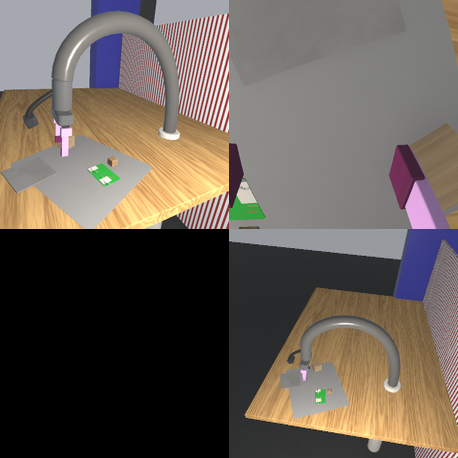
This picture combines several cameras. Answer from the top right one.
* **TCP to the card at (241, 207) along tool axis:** 4.4 cm
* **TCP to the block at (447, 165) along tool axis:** 1.3 cm
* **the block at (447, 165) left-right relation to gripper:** Right
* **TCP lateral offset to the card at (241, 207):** Left by 7.0 cm
